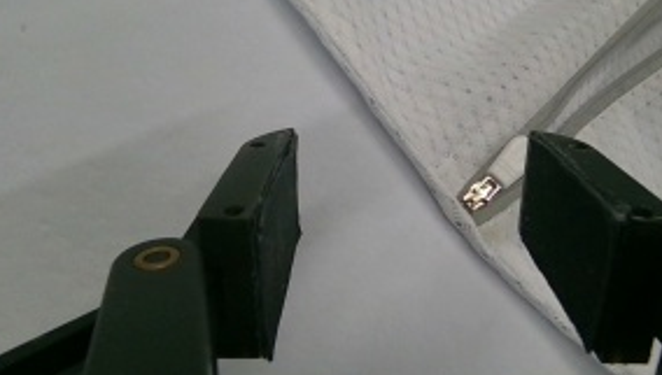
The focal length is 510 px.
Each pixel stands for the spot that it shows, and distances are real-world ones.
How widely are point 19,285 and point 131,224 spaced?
27 mm

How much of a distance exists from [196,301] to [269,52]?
10.9 centimetres

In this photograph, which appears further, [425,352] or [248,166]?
[425,352]

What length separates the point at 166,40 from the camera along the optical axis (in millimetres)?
148

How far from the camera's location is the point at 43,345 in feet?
0.219

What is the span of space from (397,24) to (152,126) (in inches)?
3.50

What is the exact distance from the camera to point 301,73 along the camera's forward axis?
6.22 inches

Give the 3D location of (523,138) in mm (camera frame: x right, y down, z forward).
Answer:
(67, -17, 171)

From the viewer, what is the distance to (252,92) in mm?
151

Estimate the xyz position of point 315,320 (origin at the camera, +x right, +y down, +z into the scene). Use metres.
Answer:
(-0.004, 0.035, 0.135)

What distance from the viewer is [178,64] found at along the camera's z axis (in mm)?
147

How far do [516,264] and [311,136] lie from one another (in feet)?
0.246

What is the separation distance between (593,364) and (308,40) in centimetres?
13.6

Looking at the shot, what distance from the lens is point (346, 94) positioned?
0.527 feet

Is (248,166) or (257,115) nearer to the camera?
(248,166)

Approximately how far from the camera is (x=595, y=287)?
7.9cm

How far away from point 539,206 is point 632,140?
0.123 meters

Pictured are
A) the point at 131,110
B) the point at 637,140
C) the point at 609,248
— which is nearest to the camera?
the point at 609,248

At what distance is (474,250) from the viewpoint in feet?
0.511

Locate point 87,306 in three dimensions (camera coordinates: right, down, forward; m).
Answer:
(-0.056, 0.027, 0.121)

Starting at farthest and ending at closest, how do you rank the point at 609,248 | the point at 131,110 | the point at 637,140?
the point at 637,140, the point at 131,110, the point at 609,248

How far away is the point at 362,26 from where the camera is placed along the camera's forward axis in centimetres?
16.8
